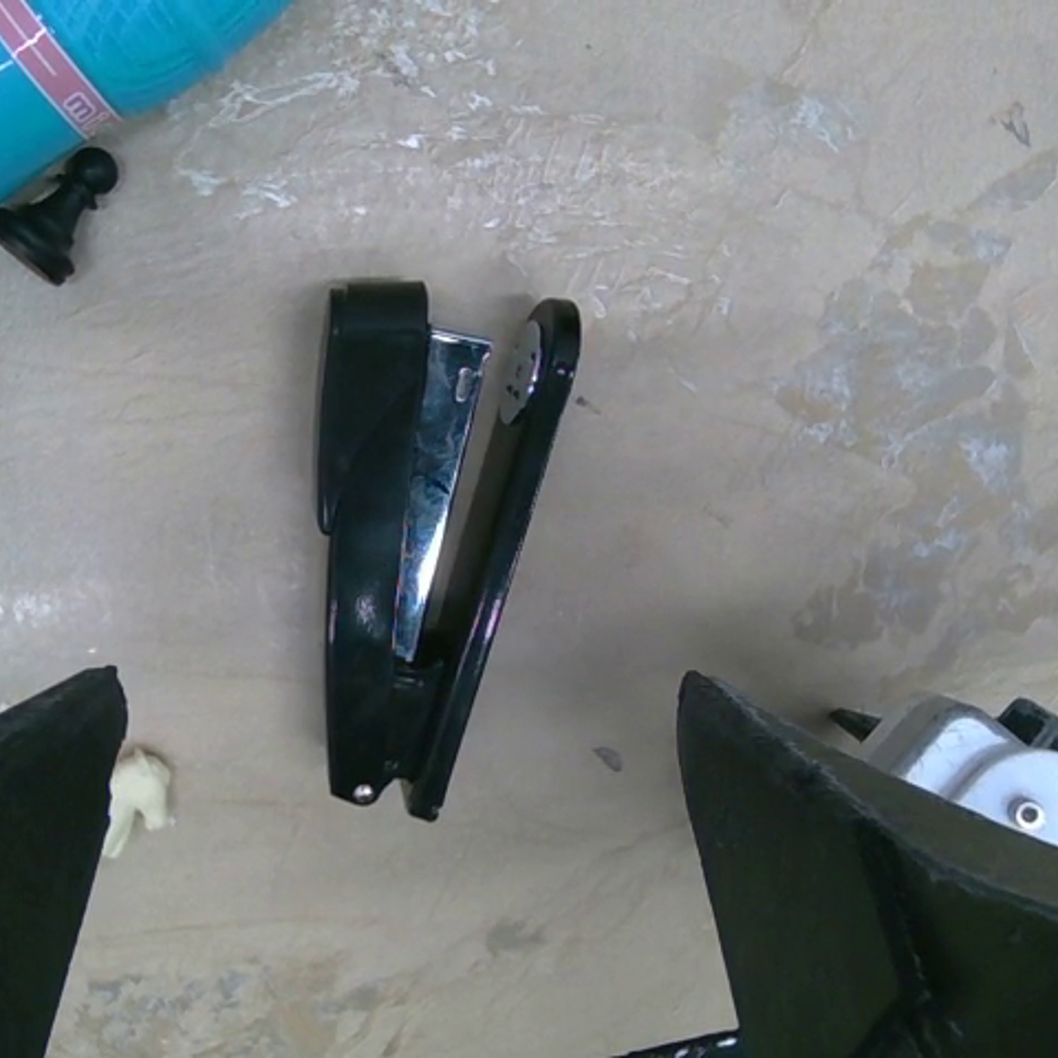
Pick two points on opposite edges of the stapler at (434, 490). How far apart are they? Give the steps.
True size ≈ 12.7 cm
Opposite edges: (400, 778), (453, 333)
Size in pixels = sqrt((453 - 400)^2 + (778 - 333)^2) = 448 px
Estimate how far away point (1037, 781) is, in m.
0.217
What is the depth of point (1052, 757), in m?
0.222
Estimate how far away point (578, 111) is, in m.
0.254
